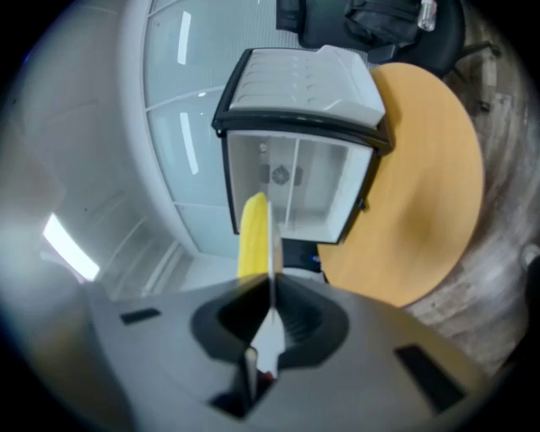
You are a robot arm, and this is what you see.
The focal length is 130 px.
depth to the spot at pixel x=332, y=218	536 mm
depth to the spot at pixel x=383, y=240	281 mm
depth to the spot at pixel x=249, y=258	133 mm
depth to the spot at pixel x=180, y=158	1043 mm
depth to the spot at pixel x=192, y=184	1221 mm
depth to the spot at pixel x=251, y=144	496 mm
straight-line distance the spot at pixel x=192, y=184 to the spot at pixel x=249, y=258	1411 mm
the spot at pixel x=180, y=158 ↔ the spot at pixel x=332, y=218 distance	1390 mm
